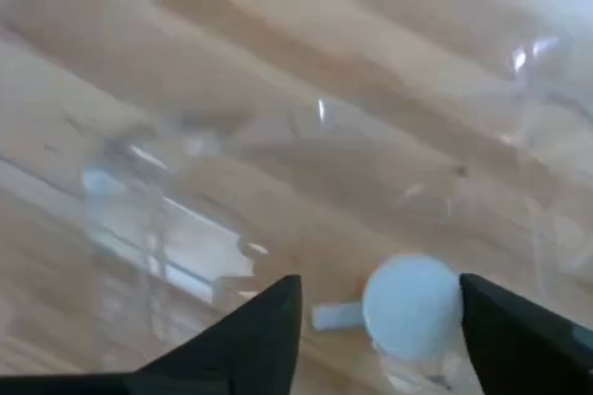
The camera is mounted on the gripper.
Prompt: Give the distance from the end effector fingertips to the white cap located at (412, 309). (in centimetres)
Response: 1.1 cm

